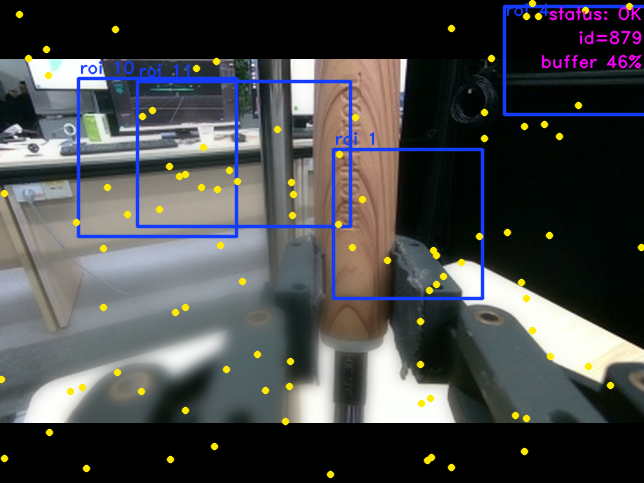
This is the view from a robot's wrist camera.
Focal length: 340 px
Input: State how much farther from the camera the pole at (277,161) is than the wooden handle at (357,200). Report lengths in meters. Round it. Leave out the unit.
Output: 0.1
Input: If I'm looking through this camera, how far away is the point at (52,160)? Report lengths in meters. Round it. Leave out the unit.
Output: 1.1
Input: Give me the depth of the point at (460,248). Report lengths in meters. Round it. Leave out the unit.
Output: 1.6
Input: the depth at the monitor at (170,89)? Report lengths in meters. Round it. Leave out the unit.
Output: 1.7
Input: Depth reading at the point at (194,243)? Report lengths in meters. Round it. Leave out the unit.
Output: 2.4
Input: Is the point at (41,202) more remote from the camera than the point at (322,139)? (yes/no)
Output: yes
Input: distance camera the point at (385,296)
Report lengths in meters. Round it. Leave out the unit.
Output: 0.1
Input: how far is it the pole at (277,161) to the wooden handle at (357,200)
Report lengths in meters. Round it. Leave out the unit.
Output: 0.1
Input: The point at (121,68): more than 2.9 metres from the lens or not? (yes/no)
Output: no
